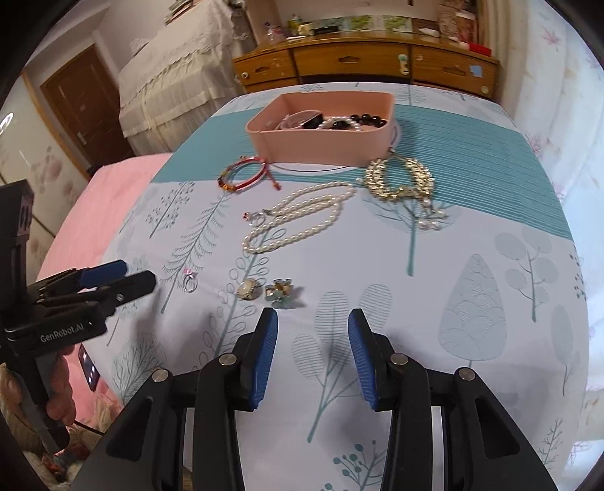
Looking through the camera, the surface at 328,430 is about 12.2 centimetres away.
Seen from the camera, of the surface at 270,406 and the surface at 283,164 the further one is the surface at 283,164.
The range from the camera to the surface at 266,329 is 10.0 centimetres.
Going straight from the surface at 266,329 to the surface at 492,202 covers 23.8 centimetres.
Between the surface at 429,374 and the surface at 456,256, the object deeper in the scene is the surface at 456,256.
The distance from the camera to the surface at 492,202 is 17.9 centimetres.
